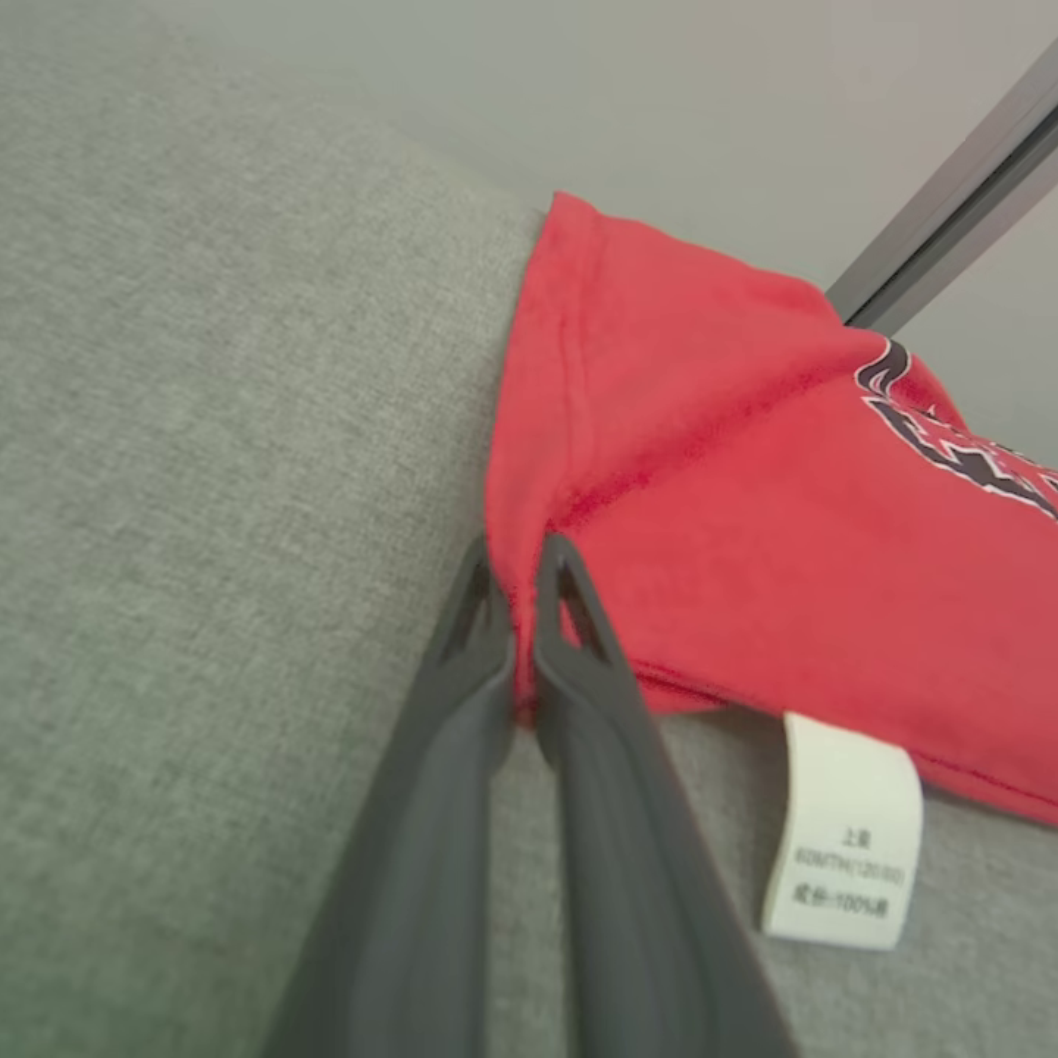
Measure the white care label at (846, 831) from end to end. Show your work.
True span ≈ 3.2 cm
Opposite edges: (833, 944), (858, 733)
Apparent span = √((858 - 833)² + (944 - 733)²) = 212 px
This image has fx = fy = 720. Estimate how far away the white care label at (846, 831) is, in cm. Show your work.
Distance = focal length · true span / apparent span = 720 · 3.2 / 212 = 10.9 cm
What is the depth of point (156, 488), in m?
0.11
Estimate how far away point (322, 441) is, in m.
0.13
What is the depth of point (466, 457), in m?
0.14
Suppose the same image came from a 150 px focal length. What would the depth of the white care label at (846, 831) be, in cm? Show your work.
Distance = focal length · true span / apparent span = 150 · 3.2 / 212 = 2.3 cm
